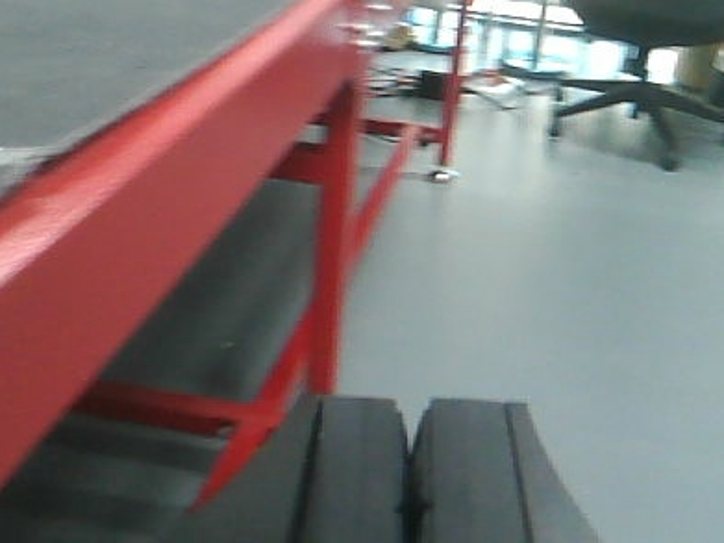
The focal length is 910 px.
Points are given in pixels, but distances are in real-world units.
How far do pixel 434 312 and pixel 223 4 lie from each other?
1.155 metres

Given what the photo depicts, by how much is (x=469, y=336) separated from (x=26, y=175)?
1500 millimetres

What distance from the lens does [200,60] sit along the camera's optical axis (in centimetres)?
66.4

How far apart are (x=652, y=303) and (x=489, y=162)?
2.828 feet

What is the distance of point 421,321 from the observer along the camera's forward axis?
1872mm

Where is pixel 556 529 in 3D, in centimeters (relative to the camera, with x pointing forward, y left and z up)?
(9.5, -2.0, -2.7)

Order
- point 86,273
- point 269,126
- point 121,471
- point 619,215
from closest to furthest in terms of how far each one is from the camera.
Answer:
1. point 86,273
2. point 269,126
3. point 121,471
4. point 619,215

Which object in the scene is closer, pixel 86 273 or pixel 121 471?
pixel 86 273

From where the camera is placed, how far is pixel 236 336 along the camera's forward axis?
175.5cm

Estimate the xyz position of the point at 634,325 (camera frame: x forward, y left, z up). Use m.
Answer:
(1.916, -0.577, -0.113)

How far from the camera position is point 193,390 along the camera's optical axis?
159.4 centimetres

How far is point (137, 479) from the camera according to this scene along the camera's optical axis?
4.520ft

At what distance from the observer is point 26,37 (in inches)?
23.47

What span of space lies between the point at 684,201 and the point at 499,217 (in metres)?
0.583

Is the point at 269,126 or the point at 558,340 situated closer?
the point at 269,126

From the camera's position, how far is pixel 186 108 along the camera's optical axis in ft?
1.944

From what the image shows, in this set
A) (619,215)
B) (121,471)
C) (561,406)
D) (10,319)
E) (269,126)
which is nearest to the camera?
(10,319)

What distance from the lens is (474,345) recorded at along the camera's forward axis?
71.00 inches

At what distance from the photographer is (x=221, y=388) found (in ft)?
5.272

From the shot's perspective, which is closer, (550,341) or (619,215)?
(550,341)

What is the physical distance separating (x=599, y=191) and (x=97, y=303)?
2287 mm

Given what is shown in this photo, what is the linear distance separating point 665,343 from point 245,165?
1.401 m

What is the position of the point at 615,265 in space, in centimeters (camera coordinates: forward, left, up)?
(215.8, -60.6, 1.4)
